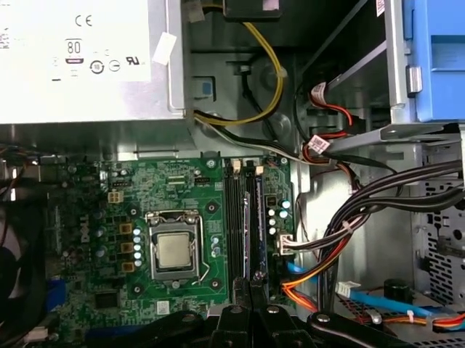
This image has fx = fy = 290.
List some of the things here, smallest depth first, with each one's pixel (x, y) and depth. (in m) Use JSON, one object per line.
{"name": "black cooling fan", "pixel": [22, 283], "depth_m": 0.204}
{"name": "yellow cable", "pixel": [421, 321], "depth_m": 0.234}
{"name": "black cable bundle", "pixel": [361, 203], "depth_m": 0.235}
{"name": "yellow cable", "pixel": [293, 296], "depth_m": 0.254}
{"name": "silver CPU processor", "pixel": [176, 236], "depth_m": 0.275}
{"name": "green motherboard", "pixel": [140, 242], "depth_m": 0.277}
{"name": "black cable bundle", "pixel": [248, 94], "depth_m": 0.297}

